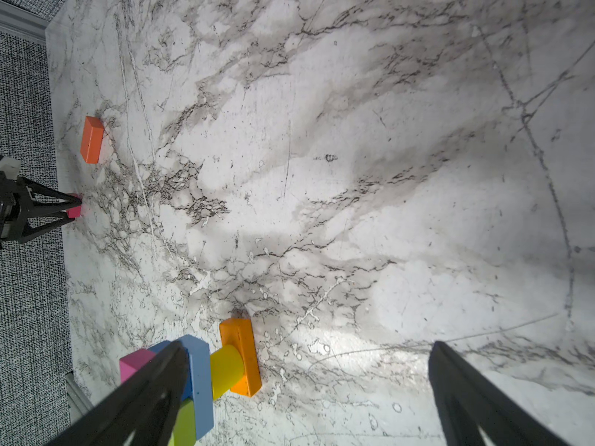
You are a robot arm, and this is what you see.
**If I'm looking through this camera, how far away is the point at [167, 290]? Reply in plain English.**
Estimated at 31.3 cm.

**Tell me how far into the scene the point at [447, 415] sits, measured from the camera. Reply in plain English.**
Maybe 8.3 cm.

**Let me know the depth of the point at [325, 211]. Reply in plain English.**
The point at [325, 211] sits about 17.3 cm away.

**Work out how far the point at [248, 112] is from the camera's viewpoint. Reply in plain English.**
Somewhere near 20.7 cm.

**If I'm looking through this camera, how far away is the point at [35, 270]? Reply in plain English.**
The point at [35, 270] sits about 58.6 cm away.

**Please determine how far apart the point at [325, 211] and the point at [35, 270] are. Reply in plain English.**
Around 73.6 cm, point to point.

